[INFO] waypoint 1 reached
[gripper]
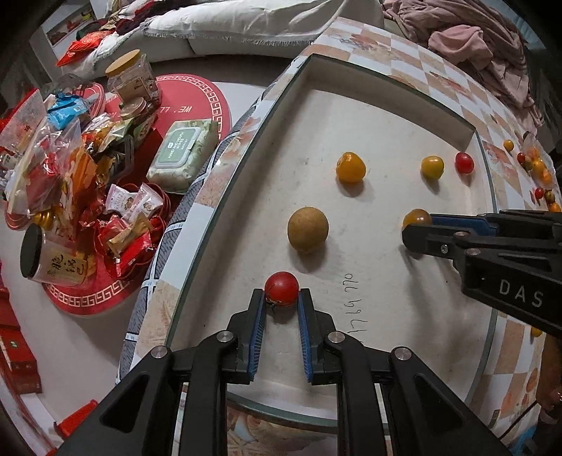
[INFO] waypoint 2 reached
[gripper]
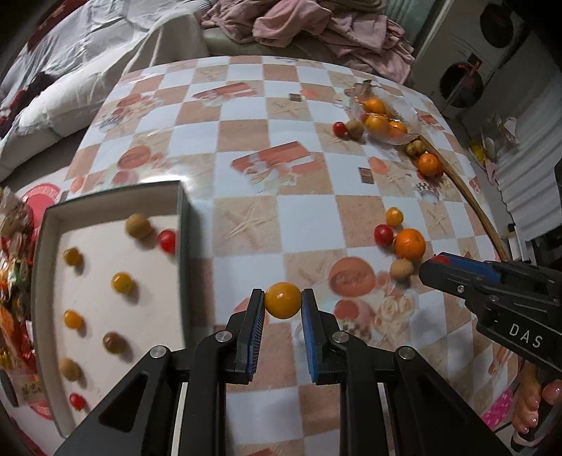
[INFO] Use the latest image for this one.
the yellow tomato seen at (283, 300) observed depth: 4.4 in
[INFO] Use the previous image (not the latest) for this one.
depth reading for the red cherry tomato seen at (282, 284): 4.5 in
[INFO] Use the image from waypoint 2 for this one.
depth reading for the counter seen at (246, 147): 9.6 in
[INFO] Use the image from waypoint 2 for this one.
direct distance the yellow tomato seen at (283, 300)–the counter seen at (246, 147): 7.9 in
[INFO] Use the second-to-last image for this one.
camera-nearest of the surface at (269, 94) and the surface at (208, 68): the surface at (269, 94)
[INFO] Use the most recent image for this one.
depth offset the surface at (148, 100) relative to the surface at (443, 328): 2.4 in
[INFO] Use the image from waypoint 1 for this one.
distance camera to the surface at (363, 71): 6.4 in
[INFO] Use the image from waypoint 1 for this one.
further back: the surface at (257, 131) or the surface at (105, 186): the surface at (105, 186)
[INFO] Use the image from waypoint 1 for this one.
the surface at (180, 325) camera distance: 4.0 in
